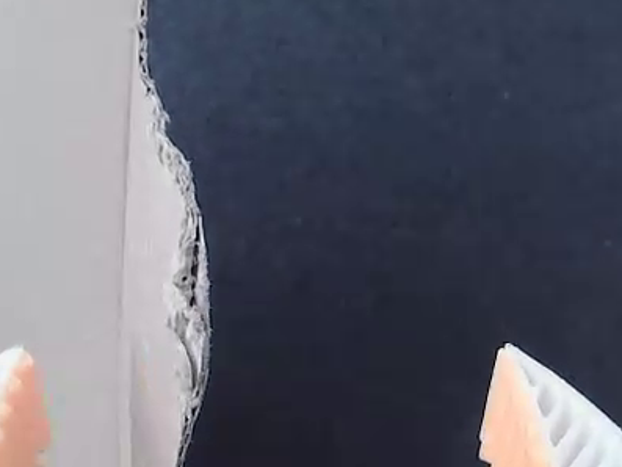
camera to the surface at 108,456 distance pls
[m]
around 0.185 m
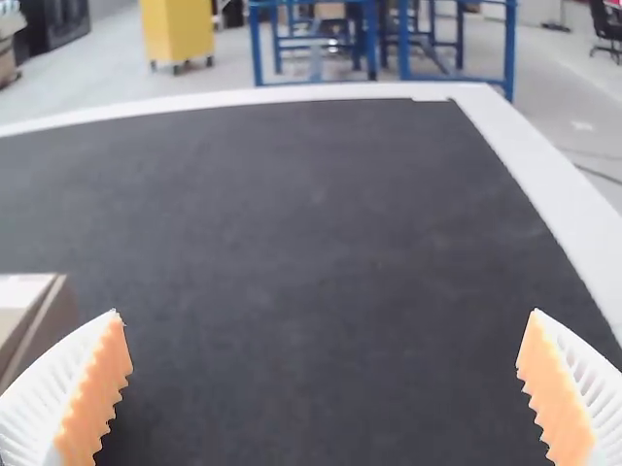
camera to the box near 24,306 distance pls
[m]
around 0.280 m
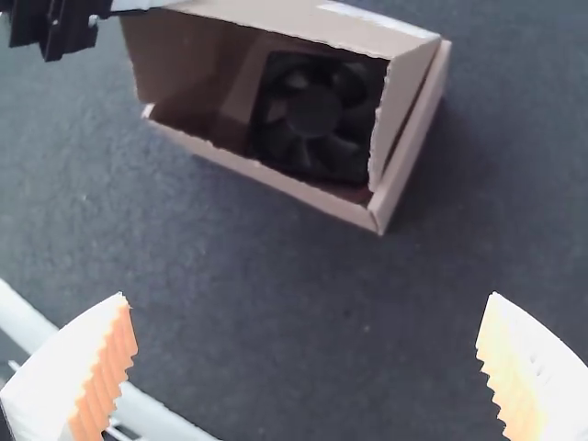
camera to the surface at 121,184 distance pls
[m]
around 0.423 m
